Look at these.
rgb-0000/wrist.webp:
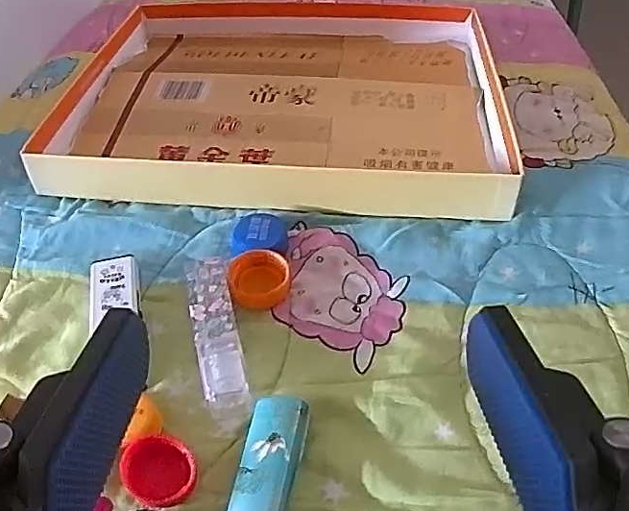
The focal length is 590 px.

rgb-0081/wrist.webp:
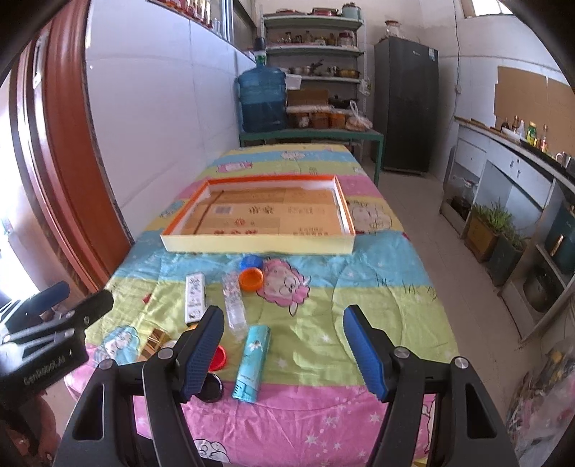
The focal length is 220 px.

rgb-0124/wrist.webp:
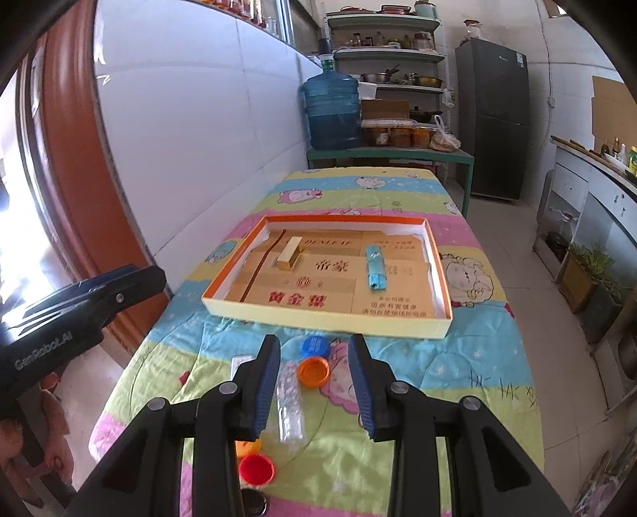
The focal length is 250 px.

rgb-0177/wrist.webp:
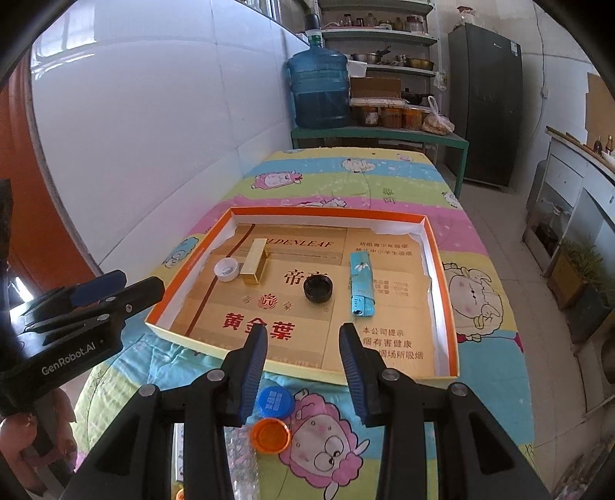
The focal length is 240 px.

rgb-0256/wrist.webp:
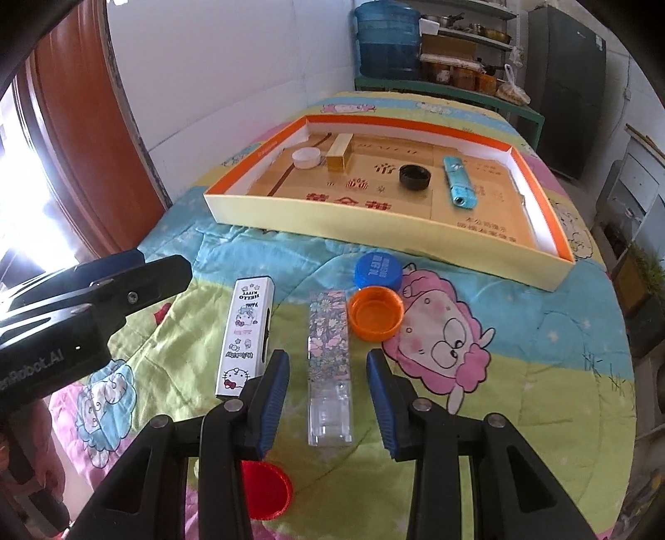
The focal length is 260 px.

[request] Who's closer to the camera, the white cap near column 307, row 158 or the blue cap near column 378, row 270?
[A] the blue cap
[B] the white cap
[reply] [A] the blue cap
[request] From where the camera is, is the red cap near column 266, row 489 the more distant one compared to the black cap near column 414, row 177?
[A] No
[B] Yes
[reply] [A] No
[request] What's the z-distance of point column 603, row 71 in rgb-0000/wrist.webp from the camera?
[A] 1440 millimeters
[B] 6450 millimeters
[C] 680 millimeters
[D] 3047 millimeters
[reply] [A] 1440 millimeters
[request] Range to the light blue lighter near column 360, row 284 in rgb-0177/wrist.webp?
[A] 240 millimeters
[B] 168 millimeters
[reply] [A] 240 millimeters
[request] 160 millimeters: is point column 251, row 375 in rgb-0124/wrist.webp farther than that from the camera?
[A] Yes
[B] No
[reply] [B] No
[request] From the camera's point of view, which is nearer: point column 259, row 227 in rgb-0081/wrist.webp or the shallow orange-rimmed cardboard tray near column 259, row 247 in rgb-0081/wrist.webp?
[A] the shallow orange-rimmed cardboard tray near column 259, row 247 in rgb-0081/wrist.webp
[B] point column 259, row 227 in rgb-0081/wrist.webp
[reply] [A] the shallow orange-rimmed cardboard tray near column 259, row 247 in rgb-0081/wrist.webp
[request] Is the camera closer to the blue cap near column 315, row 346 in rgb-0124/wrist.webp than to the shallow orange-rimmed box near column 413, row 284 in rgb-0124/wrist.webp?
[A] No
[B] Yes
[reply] [B] Yes
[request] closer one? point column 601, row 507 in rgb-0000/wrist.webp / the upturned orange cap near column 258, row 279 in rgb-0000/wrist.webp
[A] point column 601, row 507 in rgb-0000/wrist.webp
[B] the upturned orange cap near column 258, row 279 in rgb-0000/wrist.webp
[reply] [A] point column 601, row 507 in rgb-0000/wrist.webp
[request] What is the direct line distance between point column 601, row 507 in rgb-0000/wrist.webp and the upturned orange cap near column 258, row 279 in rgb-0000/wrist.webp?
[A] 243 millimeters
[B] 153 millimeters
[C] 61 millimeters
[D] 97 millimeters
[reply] [A] 243 millimeters
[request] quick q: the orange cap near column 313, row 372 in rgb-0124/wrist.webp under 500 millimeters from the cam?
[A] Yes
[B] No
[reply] [A] Yes
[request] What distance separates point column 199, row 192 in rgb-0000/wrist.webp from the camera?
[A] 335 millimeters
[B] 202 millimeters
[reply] [A] 335 millimeters
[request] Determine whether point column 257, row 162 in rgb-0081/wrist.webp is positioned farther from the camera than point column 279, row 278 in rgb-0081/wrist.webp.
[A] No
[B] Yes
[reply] [B] Yes
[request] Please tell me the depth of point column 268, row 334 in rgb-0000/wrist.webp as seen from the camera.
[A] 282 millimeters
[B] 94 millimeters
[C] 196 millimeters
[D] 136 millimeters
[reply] [A] 282 millimeters
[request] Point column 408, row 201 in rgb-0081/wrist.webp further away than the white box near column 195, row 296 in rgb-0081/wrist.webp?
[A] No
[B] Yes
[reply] [B] Yes
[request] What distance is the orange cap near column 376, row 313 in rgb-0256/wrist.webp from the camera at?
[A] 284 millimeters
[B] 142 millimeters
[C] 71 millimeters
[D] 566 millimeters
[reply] [B] 142 millimeters
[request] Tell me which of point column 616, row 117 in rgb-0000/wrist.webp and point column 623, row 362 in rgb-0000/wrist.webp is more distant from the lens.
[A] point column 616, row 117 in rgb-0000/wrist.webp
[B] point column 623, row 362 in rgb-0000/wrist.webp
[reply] [A] point column 616, row 117 in rgb-0000/wrist.webp
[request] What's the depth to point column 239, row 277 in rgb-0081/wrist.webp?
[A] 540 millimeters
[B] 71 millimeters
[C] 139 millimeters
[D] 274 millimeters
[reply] [D] 274 millimeters
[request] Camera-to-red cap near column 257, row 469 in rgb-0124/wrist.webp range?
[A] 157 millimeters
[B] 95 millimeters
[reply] [A] 157 millimeters
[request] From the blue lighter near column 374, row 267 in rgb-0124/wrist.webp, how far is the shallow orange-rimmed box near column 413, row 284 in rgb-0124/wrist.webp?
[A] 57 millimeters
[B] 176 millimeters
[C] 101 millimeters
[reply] [A] 57 millimeters
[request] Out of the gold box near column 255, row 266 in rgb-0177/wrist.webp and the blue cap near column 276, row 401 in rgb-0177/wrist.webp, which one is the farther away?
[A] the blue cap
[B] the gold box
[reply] [B] the gold box
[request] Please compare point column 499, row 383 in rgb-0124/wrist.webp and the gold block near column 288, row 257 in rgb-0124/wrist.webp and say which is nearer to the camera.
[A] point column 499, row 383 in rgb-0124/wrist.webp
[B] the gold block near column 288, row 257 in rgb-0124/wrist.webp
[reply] [A] point column 499, row 383 in rgb-0124/wrist.webp
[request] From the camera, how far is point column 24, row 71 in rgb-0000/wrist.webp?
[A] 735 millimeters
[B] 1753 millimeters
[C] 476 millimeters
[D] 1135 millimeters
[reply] [C] 476 millimeters
